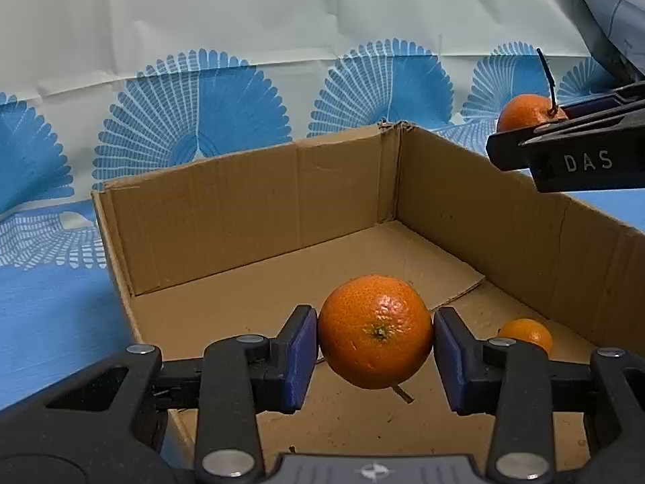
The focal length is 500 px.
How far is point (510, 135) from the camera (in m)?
0.225
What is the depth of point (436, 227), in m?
0.461
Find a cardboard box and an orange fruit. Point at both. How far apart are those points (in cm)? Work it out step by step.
Cardboard box: at (215, 247), depth ≈ 40.4 cm
Orange fruit: at (375, 329), depth ≈ 14.3 cm
Offset across the image ≈ 13.6 cm
Depth offset = 40.4 - 14.3 = 26.1 cm
Straight-line distance = √(offset across the image² + depth offset²) = √(13.6² + 26.1²) = 29.4 cm
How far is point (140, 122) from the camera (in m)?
0.555
